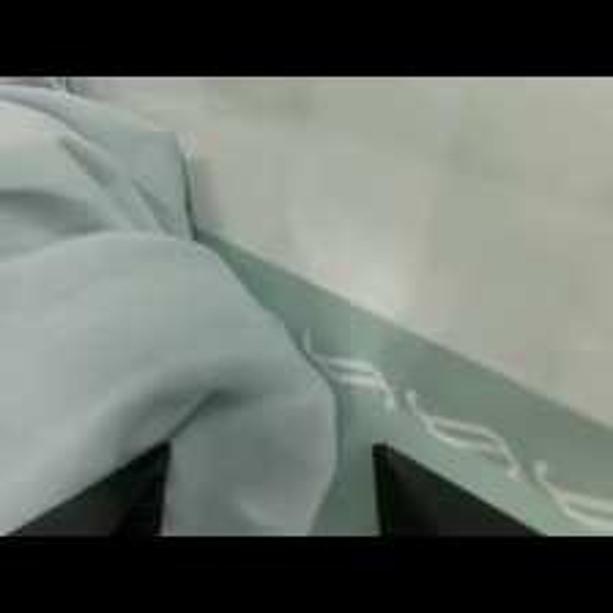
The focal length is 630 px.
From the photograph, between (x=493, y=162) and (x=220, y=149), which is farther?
(x=220, y=149)

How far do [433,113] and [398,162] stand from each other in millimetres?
15

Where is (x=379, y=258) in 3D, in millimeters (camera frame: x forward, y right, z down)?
(172, 31, -22)

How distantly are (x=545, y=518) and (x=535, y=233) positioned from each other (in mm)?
73

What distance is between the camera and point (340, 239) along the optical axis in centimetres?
17.8

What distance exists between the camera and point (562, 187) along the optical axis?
135 millimetres

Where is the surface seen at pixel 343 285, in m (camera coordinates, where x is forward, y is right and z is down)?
(0.182, 0.022, -0.016)

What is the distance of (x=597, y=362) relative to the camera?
0.451 feet

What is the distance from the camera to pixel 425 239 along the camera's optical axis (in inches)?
6.33

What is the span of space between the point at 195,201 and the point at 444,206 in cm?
9.0

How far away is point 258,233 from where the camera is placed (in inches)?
7.80

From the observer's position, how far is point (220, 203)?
8.09 inches

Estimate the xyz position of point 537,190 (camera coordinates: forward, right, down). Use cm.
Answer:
(13.8, 6.0, -3.3)

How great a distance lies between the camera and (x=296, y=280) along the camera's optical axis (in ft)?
0.63

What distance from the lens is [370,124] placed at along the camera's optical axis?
0.16 metres

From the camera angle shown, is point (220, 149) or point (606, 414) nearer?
point (606, 414)

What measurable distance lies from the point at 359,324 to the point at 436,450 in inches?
1.64

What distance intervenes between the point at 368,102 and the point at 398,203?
0.03m

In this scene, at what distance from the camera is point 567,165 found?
13.4 centimetres

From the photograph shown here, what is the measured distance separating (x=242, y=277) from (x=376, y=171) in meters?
0.06
